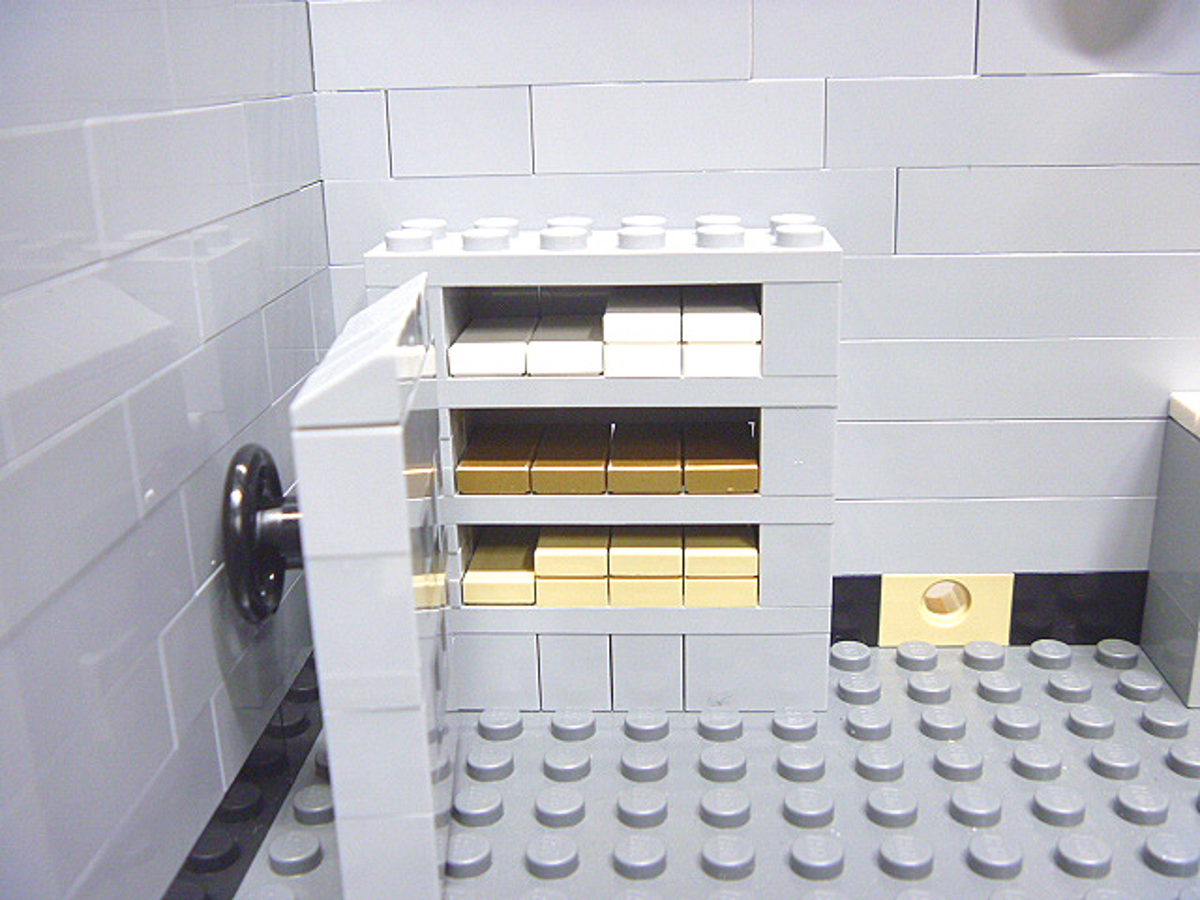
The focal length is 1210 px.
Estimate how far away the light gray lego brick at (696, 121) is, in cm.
13.6
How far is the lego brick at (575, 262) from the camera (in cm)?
12.9
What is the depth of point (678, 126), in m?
0.13
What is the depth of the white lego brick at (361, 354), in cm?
10.0
